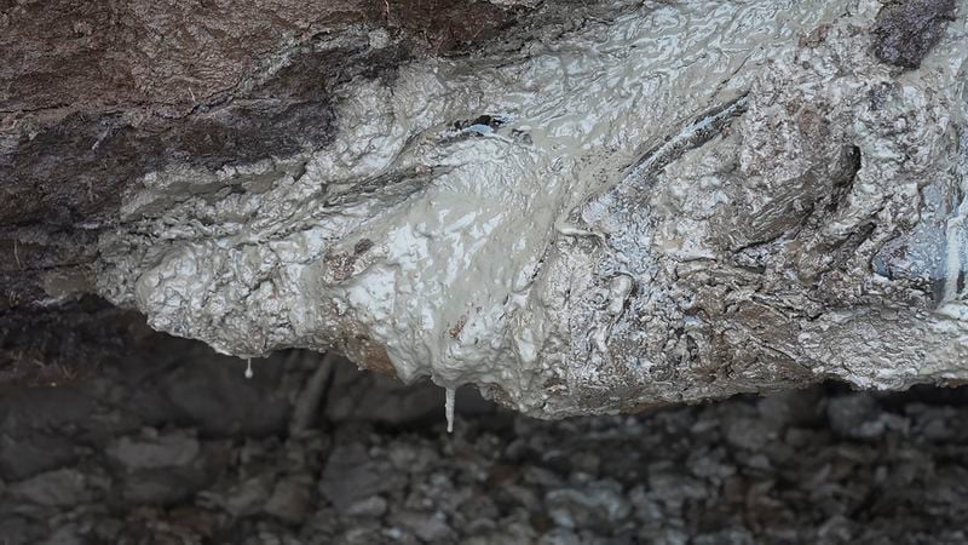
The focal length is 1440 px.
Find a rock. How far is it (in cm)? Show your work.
Pixel: (163, 485)
Endpoints: (120, 491), (213, 477)
Apparent span = √((213 - 120)² + (491 - 477)²) = 94 px
True span ≈ 10.0 cm
Depth = focal length × true span / apparent span = 1440 × 10.0 / 94 = 153.2 cm
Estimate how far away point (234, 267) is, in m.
1.129
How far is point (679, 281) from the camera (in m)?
1.044
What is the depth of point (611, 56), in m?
1.061
